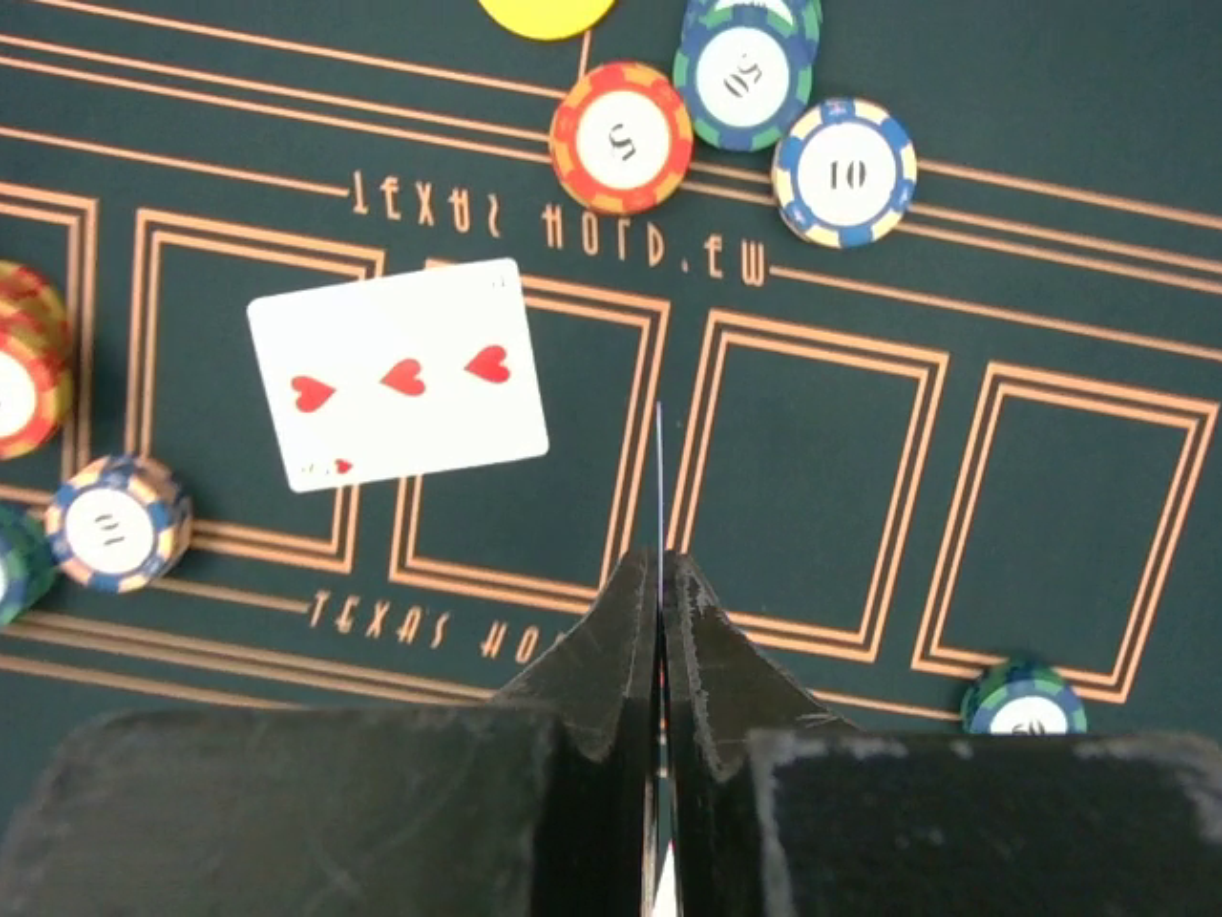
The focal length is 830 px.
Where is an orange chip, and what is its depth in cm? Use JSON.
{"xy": [621, 138], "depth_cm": 23.8}
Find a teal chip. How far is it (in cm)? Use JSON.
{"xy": [747, 73], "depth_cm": 23.8}
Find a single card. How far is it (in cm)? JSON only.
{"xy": [659, 478], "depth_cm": 27.4}
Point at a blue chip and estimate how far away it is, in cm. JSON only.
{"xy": [844, 172], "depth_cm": 23.7}
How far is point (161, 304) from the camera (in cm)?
26.4
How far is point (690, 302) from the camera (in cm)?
26.4
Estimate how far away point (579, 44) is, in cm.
24.8
